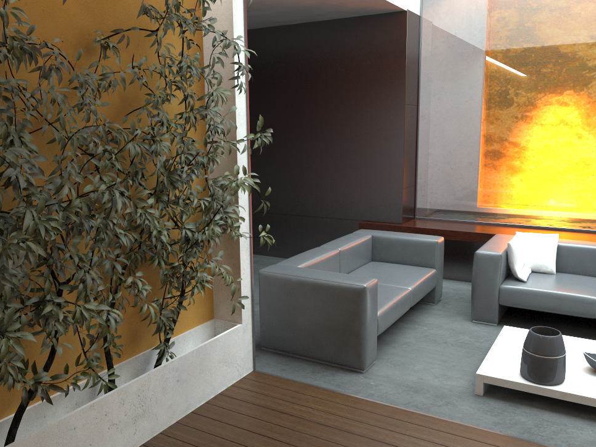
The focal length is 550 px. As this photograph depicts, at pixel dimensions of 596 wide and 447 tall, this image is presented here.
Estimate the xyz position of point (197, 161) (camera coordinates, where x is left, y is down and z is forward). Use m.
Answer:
(0.61, -0.38, 3.32)

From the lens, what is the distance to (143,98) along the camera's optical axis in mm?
3201

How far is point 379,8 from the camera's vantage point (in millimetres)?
5980

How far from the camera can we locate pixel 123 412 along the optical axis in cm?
292

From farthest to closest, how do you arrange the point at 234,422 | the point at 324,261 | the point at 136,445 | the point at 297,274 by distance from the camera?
the point at 324,261 > the point at 297,274 > the point at 234,422 > the point at 136,445

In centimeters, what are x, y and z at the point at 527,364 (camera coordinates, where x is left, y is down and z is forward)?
(-145, 89, 346)

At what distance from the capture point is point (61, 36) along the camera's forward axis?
2.71 meters

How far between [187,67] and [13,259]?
5.47 feet

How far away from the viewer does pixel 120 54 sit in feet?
9.95

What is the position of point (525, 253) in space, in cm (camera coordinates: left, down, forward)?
(-212, 28, 511)

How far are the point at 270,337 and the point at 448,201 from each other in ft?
10.9

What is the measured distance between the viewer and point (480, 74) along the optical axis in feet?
20.5

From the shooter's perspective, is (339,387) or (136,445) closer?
(136,445)

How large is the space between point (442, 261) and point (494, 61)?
242cm

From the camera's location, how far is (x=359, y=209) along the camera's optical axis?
6.73m

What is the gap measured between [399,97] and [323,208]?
5.44 feet

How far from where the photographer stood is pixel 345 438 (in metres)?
3.09

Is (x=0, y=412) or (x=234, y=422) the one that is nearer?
(x=0, y=412)

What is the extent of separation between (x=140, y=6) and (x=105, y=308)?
1.72 metres

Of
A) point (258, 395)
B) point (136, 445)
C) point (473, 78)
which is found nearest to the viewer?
point (136, 445)

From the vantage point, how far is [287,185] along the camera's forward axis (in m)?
7.20

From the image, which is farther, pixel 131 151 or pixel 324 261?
pixel 324 261

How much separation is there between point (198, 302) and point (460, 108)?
4.14 meters
